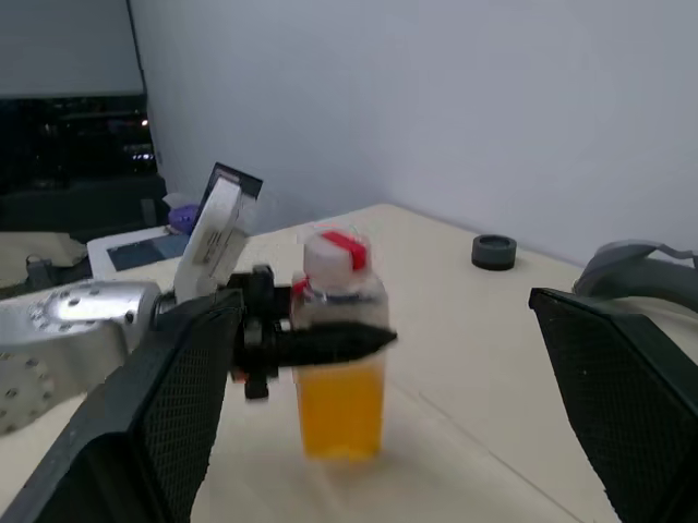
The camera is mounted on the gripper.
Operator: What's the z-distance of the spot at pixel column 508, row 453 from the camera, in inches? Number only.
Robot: 12.4
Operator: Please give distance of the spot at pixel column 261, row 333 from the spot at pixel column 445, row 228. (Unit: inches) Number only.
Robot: 22.7
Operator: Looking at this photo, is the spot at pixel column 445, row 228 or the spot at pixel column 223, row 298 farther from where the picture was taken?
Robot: spot at pixel column 445, row 228
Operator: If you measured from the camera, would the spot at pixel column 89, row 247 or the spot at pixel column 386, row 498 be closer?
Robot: spot at pixel column 386, row 498
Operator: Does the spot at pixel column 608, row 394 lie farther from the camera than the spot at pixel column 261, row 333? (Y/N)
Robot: N
